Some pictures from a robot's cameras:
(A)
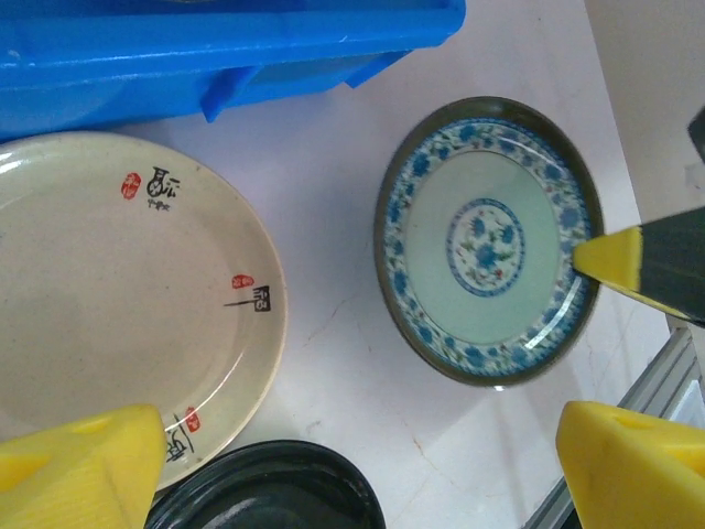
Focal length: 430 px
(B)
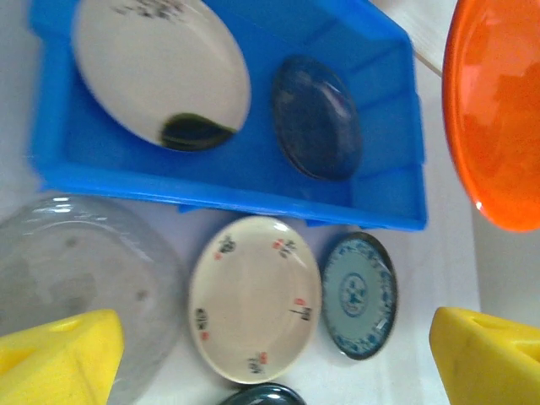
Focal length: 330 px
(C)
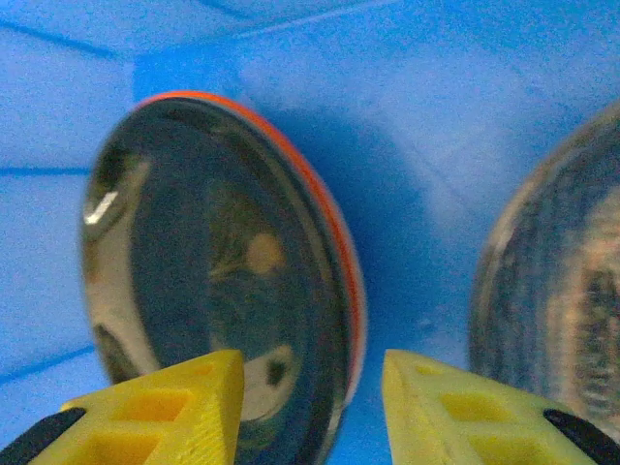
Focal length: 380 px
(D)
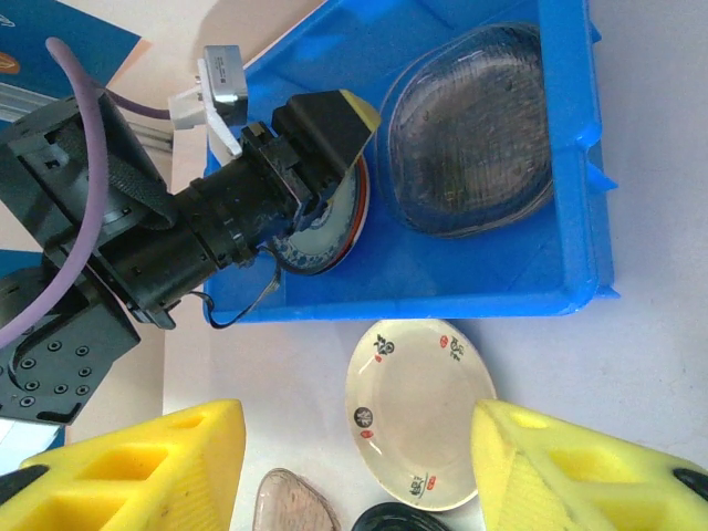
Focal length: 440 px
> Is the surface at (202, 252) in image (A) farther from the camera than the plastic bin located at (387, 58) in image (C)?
Yes.
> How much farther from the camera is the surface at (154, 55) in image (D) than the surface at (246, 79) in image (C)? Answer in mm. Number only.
456
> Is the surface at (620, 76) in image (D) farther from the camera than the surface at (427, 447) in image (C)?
Yes.
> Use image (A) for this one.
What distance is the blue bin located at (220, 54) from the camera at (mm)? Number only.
134
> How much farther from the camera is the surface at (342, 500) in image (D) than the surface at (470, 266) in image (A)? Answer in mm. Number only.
176
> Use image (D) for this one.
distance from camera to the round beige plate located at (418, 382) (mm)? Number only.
356
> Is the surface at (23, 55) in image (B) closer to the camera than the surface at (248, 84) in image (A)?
No.
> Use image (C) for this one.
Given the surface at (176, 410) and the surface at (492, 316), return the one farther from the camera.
surface at (492, 316)
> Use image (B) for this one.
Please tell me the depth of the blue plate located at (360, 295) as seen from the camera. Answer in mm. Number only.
421
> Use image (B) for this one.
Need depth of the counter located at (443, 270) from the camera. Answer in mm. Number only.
576
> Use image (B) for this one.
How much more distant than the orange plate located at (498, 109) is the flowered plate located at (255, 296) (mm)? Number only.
142
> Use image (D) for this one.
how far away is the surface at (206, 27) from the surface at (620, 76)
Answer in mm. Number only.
494
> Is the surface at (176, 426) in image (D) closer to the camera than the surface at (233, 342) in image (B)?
Yes.
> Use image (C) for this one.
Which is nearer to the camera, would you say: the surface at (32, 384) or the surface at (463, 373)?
surface at (463, 373)
